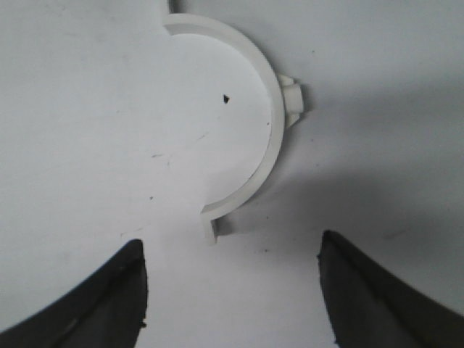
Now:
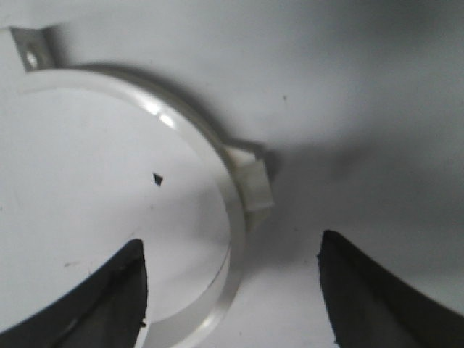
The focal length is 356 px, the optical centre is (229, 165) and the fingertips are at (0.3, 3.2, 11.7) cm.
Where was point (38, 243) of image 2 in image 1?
[137, 139]
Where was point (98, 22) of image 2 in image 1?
out of view
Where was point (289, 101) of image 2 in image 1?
[316, 53]
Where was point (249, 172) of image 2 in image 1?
[291, 88]
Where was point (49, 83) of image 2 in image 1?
[181, 21]
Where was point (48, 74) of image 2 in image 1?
[182, 15]
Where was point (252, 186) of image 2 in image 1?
[291, 96]
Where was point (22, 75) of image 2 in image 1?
[167, 14]
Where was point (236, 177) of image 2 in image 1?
[283, 90]
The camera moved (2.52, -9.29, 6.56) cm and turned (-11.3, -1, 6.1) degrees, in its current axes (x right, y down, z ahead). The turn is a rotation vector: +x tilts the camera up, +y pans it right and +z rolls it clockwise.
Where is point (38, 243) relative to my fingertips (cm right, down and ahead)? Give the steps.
Match in image 1: (137, 139)
Lens distortion: small
Without the rotation = (137, 139) rotated by (11.3, 1, -6.1) degrees = (135, 77)
Disparity in y = 77 - 243 = -166 px
Pixels from centre = 77 - 165 = -88 px
Depth = (focal length * move down - pixels from centre * move ahead) / disparity = (356 * (-9.29) - (-88) * 6.56) / (-166) = (-3307.24 - (-577.28)) / (-166) = -2729.96 / (-166) = 16.4 cm
Right of the camera = (x - centre x) * depth / focal length = (38 - 229) * 16.4 / 356 = -8.8 cm
Down from the camera = (y - centre y) * depth / focal length = (243 - 165) * 16.4 / 356 = 3.6 cm
From the fingertips = (right, down, depth) - fingertips = (-8.8, 3.6, 16.4) - (0.3, 3.2, 11.7) = (-9.1, 0.4, 4.7) cm
Between the fingers? no
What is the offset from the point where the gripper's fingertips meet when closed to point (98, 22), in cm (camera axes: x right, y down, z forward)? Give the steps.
Match in image 1: out of view, so can't triangulate
Depth by eye: about 13.7 cm
Right of the camera = (x - centre x) * depth / focal length = (98 - 229) * 13.7 / 356 = -5.0 cm
Down from the camera = (y - centre y) * depth / focal length = (22 - 165) * 13.7 / 356 = -5.5 cm
From the fingertips = (right, down, depth) - fingertips = (-5.0, -5.5, 13.7) - (0.3, 3.2, 11.7) = (-5.3, -8.7, 2.0) cm
Between the fingers? no
